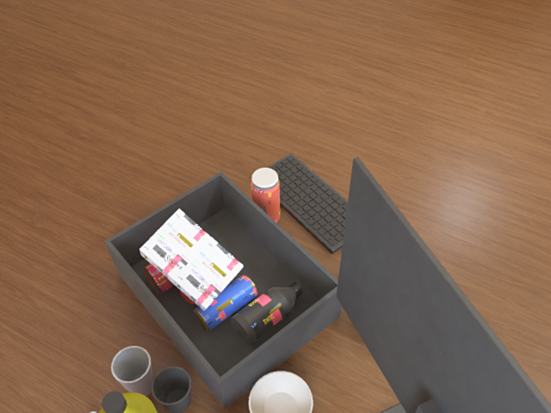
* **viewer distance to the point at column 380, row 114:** 158 centimetres.
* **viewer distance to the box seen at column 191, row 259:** 109 centimetres.
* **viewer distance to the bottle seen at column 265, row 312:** 111 centimetres.
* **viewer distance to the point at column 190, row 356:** 106 centimetres.
